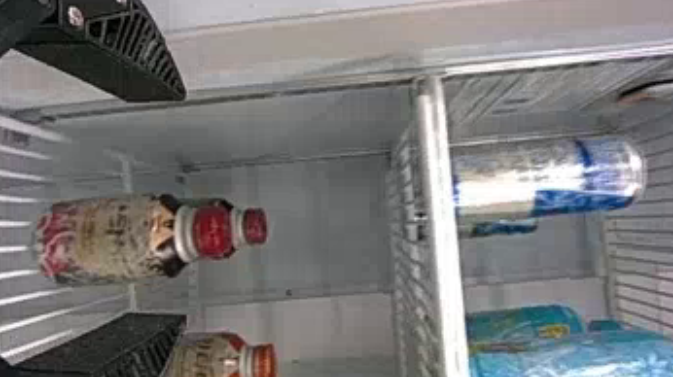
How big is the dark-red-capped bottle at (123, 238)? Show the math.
Physical size ≈ 13.6 cm
Opposite edges: (33, 247), (231, 229)
Size in the image = √((231 - 33)² + (247 - 229)²) = 199 px
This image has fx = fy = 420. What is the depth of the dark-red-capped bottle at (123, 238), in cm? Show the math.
Depth = focal length · physical size / size in the image = 420 · 13.6 / 199 = 28.7 cm
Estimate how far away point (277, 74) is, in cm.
26.6
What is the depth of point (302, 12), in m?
0.202
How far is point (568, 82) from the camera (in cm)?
32.7
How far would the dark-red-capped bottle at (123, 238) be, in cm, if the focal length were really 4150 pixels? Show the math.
Depth = focal length · physical size / size in the image = 4150 · 13.6 / 199 = 283.6 cm
